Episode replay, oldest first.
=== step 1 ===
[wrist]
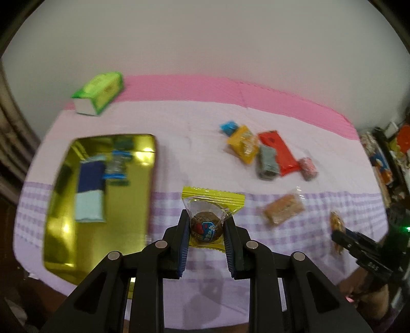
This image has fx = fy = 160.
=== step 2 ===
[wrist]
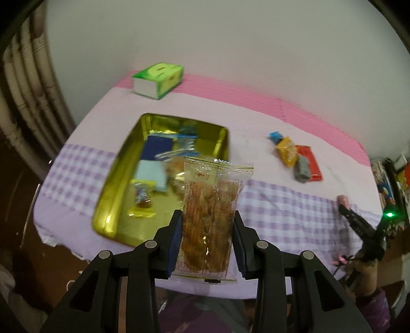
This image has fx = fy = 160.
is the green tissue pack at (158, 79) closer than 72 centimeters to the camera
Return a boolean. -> True
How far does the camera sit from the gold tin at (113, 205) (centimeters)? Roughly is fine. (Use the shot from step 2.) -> 22 centimeters.
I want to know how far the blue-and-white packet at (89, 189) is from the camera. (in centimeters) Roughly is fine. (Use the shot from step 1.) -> 20 centimeters.
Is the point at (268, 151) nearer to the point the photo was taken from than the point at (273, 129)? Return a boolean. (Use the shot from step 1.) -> True
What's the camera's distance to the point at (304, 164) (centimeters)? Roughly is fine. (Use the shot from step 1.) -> 29 centimeters.
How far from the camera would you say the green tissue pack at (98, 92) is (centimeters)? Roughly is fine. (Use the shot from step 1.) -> 28 centimeters.
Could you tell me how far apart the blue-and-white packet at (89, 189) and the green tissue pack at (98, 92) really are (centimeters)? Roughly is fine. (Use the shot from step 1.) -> 25 centimeters.
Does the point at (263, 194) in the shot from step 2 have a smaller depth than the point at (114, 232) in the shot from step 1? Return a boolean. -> False
